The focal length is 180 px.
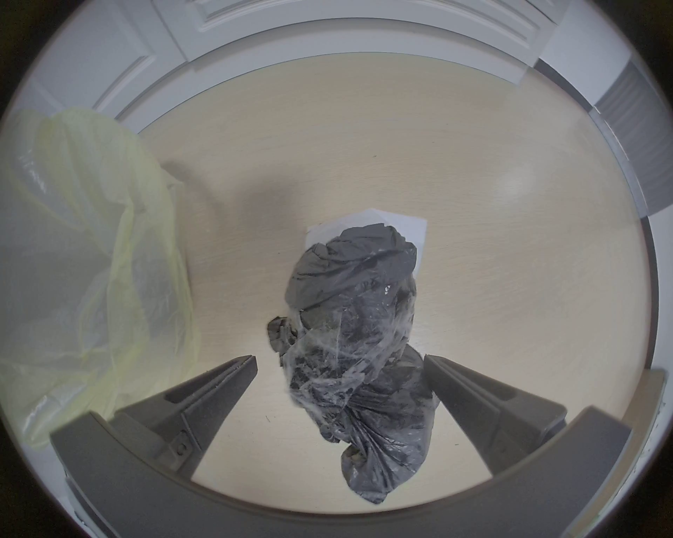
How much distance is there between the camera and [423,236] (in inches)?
6.15

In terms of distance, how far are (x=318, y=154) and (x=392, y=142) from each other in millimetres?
85

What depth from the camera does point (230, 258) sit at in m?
0.165

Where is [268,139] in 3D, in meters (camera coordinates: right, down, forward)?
(-0.083, -0.159, 0.186)

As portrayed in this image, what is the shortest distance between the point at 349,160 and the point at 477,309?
0.638ft

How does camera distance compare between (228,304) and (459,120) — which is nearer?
(228,304)

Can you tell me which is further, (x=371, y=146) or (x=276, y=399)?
(x=371, y=146)

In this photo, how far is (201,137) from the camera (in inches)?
7.91

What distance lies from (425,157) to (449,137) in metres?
0.062

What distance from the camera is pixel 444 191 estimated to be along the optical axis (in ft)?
0.535

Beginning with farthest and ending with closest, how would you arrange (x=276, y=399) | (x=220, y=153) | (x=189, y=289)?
(x=220, y=153), (x=189, y=289), (x=276, y=399)

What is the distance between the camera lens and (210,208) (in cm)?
17.7

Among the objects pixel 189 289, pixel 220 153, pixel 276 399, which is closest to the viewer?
pixel 276 399

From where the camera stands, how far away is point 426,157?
0.561ft

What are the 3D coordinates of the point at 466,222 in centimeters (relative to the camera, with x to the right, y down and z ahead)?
(13.1, -4.8, 15.7)

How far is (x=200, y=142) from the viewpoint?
19.9cm

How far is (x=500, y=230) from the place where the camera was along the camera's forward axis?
0.154 m

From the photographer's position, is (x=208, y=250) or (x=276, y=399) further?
(x=208, y=250)

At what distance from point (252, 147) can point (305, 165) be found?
82 mm

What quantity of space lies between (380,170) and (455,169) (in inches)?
3.57

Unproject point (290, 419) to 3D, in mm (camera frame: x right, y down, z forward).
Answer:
(-42, 137, 134)

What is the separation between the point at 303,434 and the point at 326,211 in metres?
0.210

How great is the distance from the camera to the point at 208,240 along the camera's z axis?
0.170m
